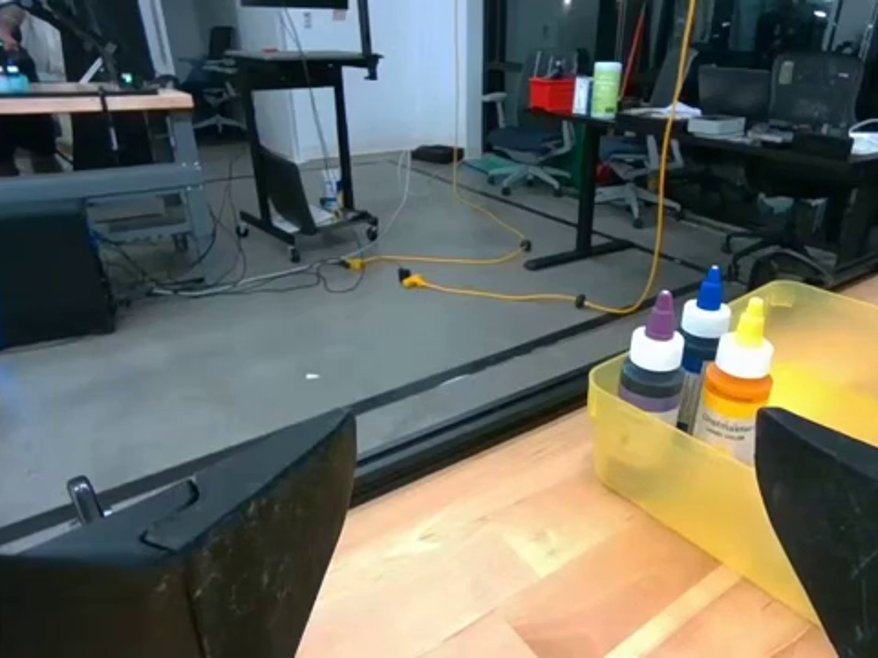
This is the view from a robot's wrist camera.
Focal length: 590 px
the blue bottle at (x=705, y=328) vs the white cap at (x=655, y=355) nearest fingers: white cap
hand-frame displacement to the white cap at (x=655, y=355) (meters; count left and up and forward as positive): [-0.068, -0.060, 0.191]
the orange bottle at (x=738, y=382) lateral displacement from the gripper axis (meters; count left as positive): -0.109
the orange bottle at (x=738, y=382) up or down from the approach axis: down
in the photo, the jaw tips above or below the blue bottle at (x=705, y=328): below
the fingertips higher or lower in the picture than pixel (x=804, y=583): higher
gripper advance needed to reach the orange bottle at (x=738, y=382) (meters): 0.180
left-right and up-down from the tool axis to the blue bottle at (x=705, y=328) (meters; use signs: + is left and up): [-0.105, -0.058]
